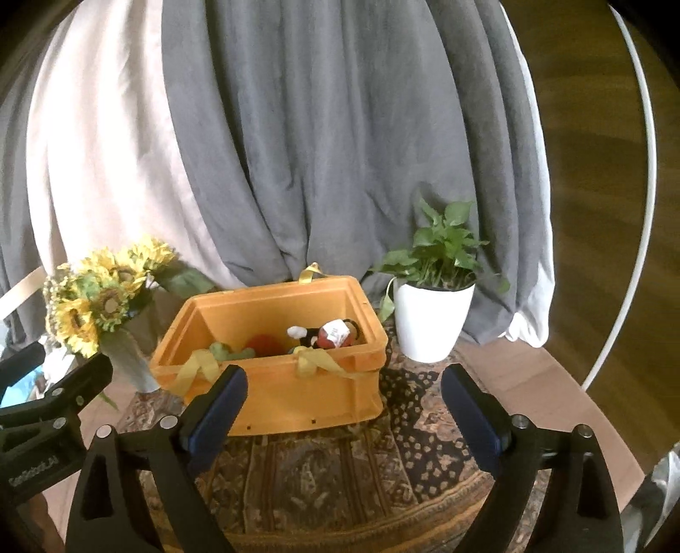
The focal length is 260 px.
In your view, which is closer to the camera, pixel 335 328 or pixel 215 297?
pixel 335 328

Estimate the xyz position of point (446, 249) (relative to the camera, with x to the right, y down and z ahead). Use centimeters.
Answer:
(14.0, -5.8, 33.7)

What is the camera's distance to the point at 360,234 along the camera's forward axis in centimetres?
47.0

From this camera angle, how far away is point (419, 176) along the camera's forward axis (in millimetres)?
406

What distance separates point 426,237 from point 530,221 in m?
0.215

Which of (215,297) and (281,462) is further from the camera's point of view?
(215,297)

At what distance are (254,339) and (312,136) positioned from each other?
1.191ft

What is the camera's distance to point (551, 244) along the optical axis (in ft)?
1.264

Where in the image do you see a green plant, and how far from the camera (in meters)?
(434, 315), 0.384 meters

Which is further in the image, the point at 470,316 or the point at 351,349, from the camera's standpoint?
the point at 470,316

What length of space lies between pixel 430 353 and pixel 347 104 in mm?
441

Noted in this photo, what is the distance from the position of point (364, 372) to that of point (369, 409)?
9.3 cm

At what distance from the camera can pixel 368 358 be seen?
0.283 m

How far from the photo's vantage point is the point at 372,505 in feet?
0.755

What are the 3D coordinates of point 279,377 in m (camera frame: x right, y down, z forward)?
(-0.072, 0.095, 0.275)

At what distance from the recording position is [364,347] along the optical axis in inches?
11.06

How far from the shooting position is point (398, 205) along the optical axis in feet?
1.559

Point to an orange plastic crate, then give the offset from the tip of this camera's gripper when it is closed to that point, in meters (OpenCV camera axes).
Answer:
(298, 400), offset (-0.059, 0.100, 0.180)

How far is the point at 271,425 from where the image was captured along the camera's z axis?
0.323m

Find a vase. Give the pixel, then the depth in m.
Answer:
(134, 360), 0.330 m
